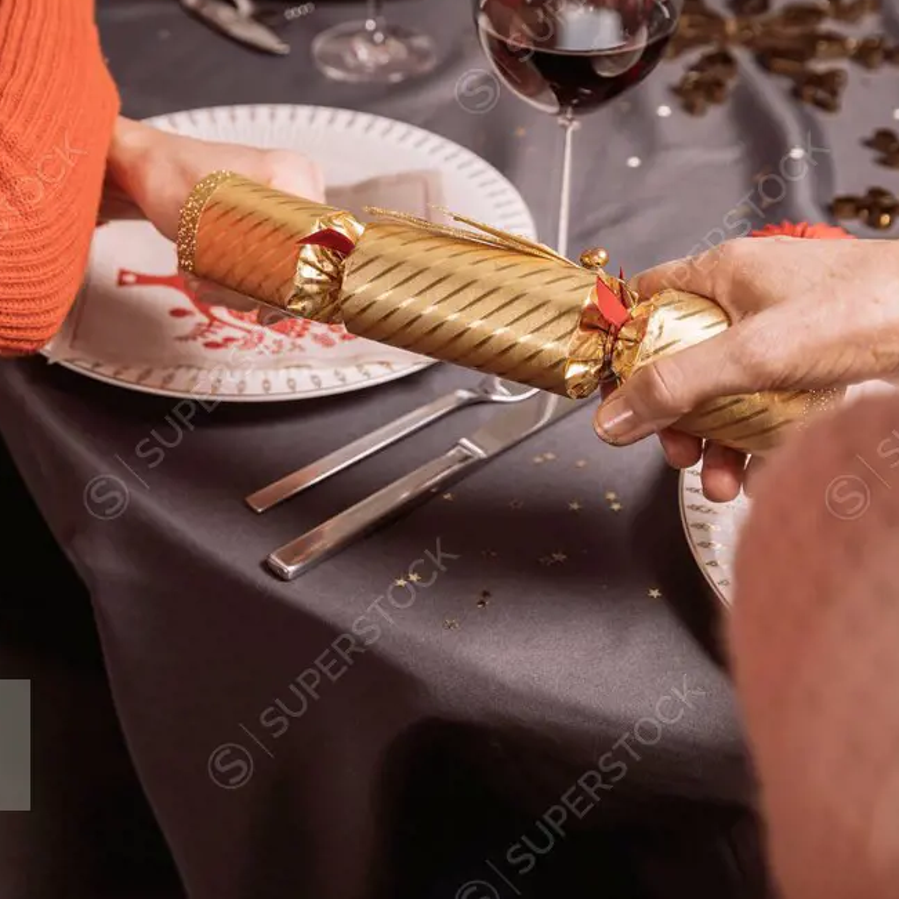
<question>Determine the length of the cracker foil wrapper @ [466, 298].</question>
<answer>~29.5 cm</answer>
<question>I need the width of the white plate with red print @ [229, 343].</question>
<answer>~24.1 cm</answer>
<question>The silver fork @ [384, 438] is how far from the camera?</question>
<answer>~84.7 cm</answer>
